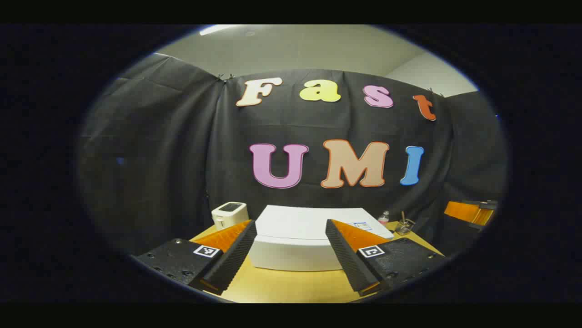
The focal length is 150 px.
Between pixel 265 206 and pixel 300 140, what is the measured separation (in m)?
0.454

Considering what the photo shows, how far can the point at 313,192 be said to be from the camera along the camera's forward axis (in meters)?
0.715

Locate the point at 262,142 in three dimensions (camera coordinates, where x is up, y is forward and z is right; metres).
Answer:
(0.144, 0.754, -0.156)

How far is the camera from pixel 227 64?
0.830 metres

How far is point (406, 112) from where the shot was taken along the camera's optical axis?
574 mm

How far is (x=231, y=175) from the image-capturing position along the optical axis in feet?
2.622

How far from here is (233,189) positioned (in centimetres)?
79.7

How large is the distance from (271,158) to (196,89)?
731 mm

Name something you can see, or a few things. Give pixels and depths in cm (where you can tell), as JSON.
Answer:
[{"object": "white microwave oven", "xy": [300, 248], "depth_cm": 31.5}, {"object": "glass jar", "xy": [403, 226]}, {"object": "small white appliance", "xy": [230, 213], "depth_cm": 61.8}, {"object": "small bottle", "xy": [385, 217]}]

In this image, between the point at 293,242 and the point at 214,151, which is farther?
the point at 214,151

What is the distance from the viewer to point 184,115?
0.623 m

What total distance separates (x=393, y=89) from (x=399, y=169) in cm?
54.7

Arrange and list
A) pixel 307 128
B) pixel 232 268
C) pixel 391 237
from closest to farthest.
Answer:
pixel 232 268
pixel 391 237
pixel 307 128

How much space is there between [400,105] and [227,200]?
3.994 feet

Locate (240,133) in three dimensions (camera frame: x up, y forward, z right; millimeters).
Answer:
(217, 787, -299)

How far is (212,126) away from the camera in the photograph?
0.825 m

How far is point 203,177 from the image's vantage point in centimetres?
81.8

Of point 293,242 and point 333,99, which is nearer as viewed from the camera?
point 293,242
